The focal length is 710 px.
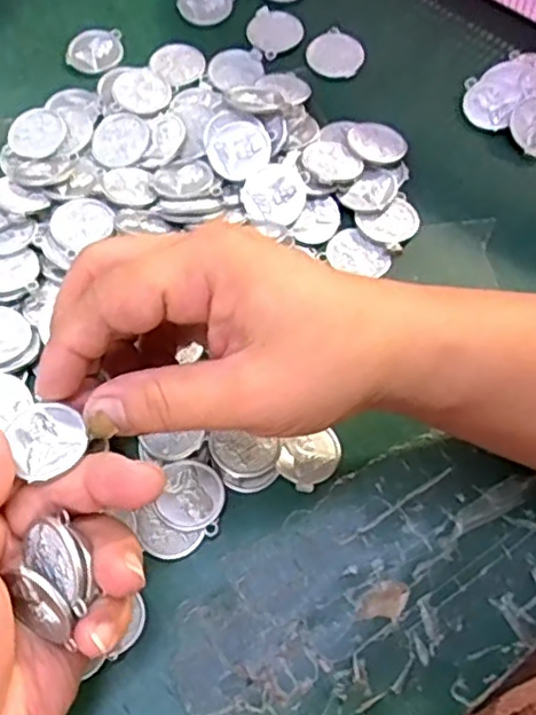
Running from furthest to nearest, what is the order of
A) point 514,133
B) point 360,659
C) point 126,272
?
point 514,133 > point 360,659 > point 126,272

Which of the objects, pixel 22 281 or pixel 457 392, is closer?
pixel 457 392

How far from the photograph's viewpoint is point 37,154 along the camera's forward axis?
1.165 ft

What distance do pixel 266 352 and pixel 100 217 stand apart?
0.507ft

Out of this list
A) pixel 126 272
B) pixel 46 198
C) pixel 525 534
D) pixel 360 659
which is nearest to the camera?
pixel 126 272

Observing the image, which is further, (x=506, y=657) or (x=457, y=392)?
(x=506, y=657)

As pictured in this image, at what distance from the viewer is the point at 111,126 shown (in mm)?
362

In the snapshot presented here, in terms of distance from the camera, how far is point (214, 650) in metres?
0.260

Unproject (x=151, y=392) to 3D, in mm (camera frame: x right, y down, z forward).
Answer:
(-37, 11, 218)

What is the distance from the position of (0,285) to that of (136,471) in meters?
0.151

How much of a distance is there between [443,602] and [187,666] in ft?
0.334

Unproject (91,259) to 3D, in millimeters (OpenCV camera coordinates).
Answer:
(-60, -32, 238)

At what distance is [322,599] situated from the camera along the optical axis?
272mm

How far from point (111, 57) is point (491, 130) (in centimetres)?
20.1

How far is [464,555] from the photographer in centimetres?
28.5

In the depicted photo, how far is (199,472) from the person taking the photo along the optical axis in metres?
0.287

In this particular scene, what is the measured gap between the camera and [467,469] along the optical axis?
302 millimetres

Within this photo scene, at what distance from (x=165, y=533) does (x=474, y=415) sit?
124 mm

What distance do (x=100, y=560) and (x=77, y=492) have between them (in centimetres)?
2.4

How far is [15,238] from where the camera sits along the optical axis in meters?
0.327

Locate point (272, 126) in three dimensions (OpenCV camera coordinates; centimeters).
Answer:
(0.0, -10.8, 35.2)

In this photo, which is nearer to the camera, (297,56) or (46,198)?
(46,198)

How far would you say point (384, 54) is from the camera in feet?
1.320
